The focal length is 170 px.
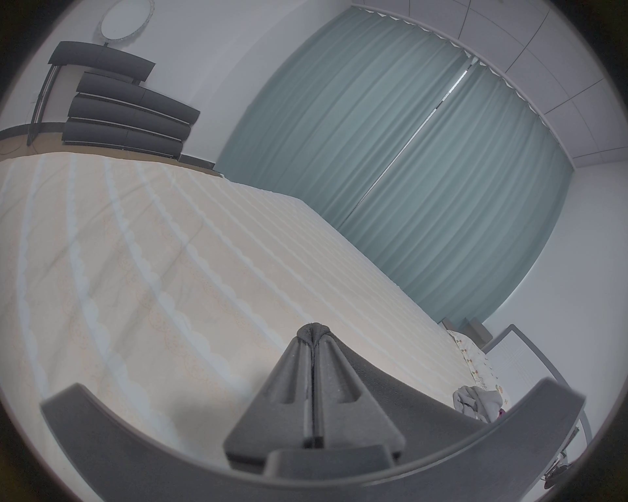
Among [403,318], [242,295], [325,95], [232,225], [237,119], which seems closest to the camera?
[242,295]

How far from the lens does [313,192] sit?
1446 millimetres

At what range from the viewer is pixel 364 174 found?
1.28 m

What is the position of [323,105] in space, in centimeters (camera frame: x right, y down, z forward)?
(9.1, -134.0, 125.4)

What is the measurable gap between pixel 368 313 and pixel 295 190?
1326mm

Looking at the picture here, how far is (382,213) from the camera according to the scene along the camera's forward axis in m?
1.30

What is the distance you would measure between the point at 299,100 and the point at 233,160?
37.58 inches

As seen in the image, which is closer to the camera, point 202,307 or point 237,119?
point 202,307

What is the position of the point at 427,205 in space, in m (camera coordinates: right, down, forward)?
(0.911, -0.367, 1.171)

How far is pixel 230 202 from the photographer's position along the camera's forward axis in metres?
0.42

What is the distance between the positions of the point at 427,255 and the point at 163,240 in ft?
5.12

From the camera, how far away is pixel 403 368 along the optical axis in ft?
1.02

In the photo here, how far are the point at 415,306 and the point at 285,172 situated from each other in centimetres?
152.4

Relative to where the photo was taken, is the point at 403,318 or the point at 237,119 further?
the point at 237,119

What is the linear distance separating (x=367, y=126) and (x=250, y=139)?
1.19 metres

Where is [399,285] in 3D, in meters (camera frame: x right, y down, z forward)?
(0.745, 0.299, 1.349)

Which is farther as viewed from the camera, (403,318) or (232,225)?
(403,318)

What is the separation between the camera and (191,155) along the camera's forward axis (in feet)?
4.78

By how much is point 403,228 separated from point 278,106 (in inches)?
66.28

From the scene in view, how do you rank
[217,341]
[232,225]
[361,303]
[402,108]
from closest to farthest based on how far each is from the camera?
[217,341]
[232,225]
[361,303]
[402,108]

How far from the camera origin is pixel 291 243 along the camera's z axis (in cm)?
46.9

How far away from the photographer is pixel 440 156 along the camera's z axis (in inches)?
41.49

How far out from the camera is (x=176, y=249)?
19.5cm
